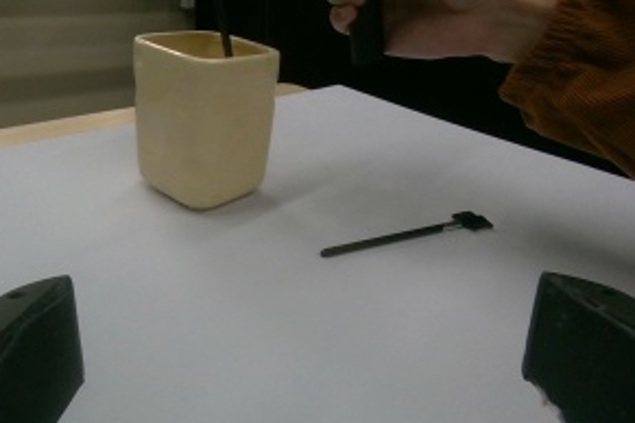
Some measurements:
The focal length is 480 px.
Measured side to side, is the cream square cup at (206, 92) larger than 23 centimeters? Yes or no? No
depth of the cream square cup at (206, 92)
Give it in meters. About 0.300 meters
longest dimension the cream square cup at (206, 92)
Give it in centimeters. About 14.0 centimeters
